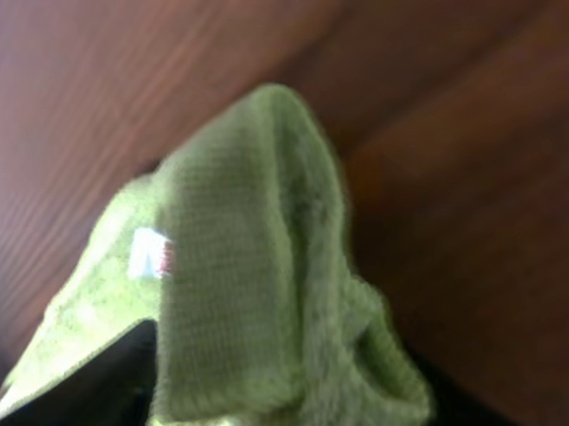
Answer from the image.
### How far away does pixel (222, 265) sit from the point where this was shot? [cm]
7.9 cm.

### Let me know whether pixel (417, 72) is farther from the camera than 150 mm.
No.

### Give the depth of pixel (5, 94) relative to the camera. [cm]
19.9 cm.

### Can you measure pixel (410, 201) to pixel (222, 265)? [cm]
4.5 cm.

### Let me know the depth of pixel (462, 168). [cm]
8.3 cm.

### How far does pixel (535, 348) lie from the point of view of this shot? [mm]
79 mm.

